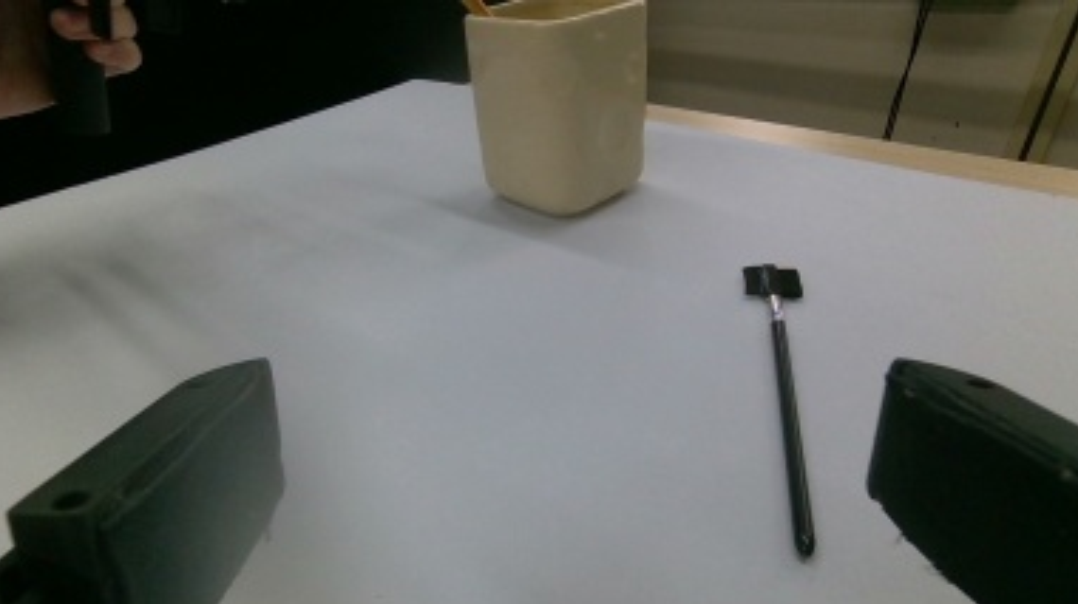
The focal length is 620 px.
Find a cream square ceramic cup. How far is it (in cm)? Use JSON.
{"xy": [557, 49], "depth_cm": 30.8}
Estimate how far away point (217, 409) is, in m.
0.073
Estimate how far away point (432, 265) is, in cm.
34.2
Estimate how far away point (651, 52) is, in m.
1.573
